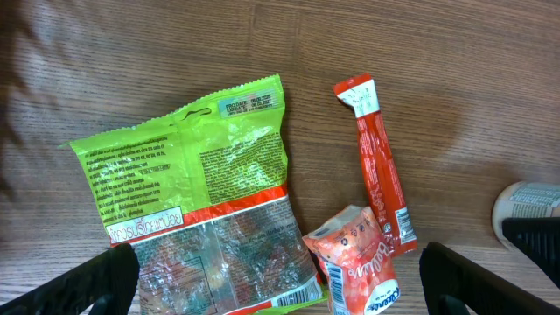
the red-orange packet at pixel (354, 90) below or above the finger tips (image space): above
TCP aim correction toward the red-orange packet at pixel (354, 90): right: 6 centimeters and up: 2 centimeters
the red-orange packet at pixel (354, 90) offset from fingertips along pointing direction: 15 centimeters
